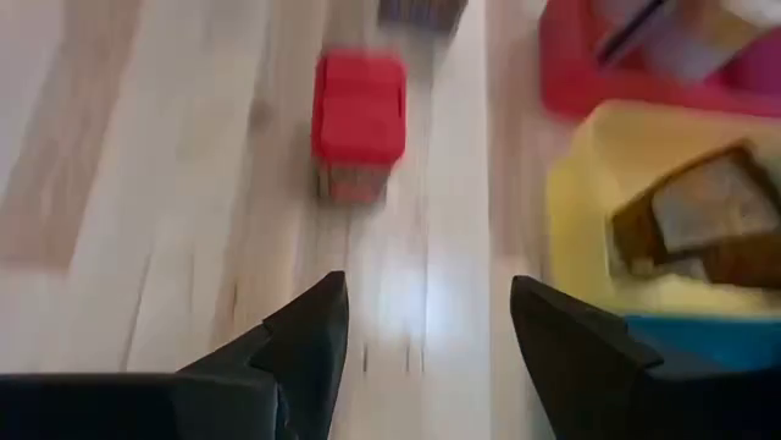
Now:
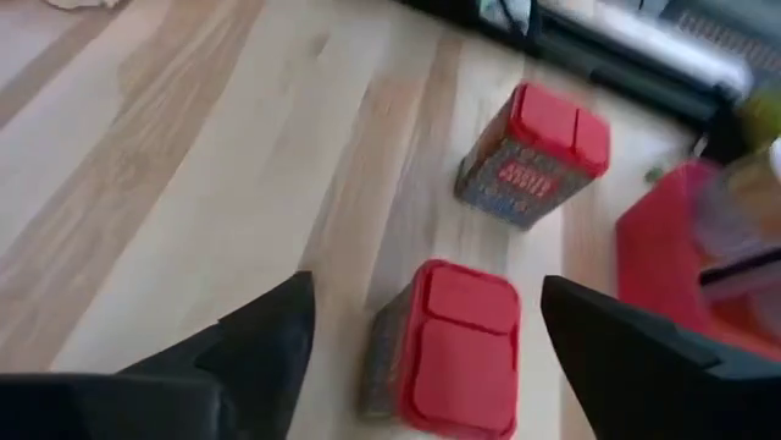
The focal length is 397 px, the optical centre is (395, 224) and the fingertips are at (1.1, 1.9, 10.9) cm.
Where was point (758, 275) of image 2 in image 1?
[651, 23]
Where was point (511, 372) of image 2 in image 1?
[398, 118]
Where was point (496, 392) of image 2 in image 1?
[386, 131]
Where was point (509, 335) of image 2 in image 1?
[396, 91]
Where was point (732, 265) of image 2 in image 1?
[632, 22]
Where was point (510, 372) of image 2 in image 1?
[397, 117]
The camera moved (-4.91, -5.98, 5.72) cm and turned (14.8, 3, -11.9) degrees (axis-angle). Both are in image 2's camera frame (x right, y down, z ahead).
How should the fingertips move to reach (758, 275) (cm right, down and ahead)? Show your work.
In image 1: (651, 23)
Lens distortion: small
With the camera's turn undone = (651, 23) rotated by (-14.8, -3, 11.9) degrees = (628, 190)
Disparity in x = 628 - 758 = -130 px
Pixels from centre = 628 - 395 = 233 px
Depth = (focal length * move right - pixels from centre * move ahead) / disparity = (397 * (-4.91) - 233 * 5.72) / (-130) = (-1949.27 - 1332.76) / (-130) = -3282.03 / (-130) = 25.2 cm
Right of the camera ≈ 23.3 cm
Down from the camera ≈ 3.3 cm
Offset = (right, down, depth) - fingertips = (23.3, 3.3, 25.2) - (1.1, 1.9, 10.9) = (22.2, 1.4, 14.3) cm
Between the fingers? no
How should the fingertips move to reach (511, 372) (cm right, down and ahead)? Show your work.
In image 1: (398, 118)
Lens distortion: small
With the camera's turn undone = (398, 118) rotated by (-14.8, -3, 11.9) degrees = (388, 223)
Disparity in y = 223 - 372 = -149 px
Pixels from centre = 223 - 224 = -1 px
Depth = (focal length * move down - pixels from centre * move ahead) / disparity = (397 * (-5.98) - (-1) * 5.72) / (-149) = (-2374.06 - (-5.72)) / (-149) = -2368.34 / (-149) = 15.9 cm
Right of the camera = (x - centre x) * depth / focal length = (511 - 395) * 15.9 / 397 = 4.6 cm
Down from the camera = (y - centre y) * depth / focal length = (372 - 224) * 15.9 / 397 = 5.9 cm
Offset = (right, down, depth) - fingertips = (4.6, 5.9, 15.9) - (1.1, 1.9, 10.9) = (3.5, 4.0, 5.0) cm
Between the fingers? no
